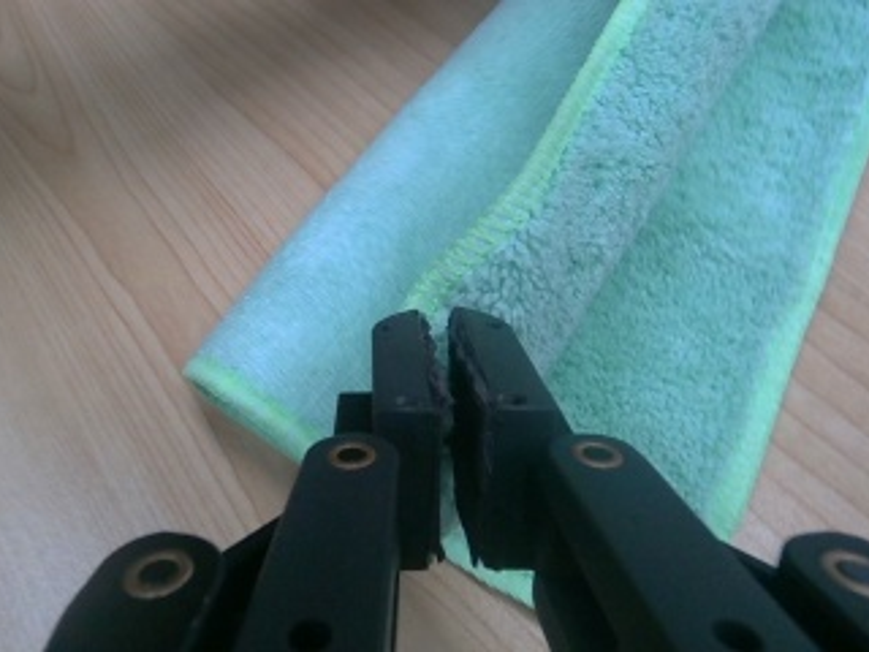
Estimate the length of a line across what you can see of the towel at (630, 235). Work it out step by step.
Actual size ≈ 13.2 cm
Edge pixels: (377, 140), (814, 305)
Size in pixels = √((814 - 377)² + (305 - 140)²) = 467 px
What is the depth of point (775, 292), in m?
0.155
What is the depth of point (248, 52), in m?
0.220
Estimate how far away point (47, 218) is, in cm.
19.1
